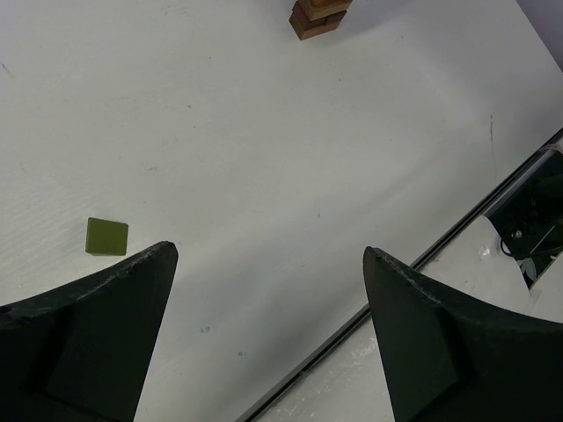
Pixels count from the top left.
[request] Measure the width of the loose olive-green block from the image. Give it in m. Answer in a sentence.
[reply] The loose olive-green block is roughly 0.035 meters across.
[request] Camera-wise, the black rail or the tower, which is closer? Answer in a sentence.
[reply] Of the black rail and the tower, the shallower in depth is the tower.
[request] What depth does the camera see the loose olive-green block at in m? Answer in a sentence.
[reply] The camera sees the loose olive-green block at a depth of 0.294 meters.
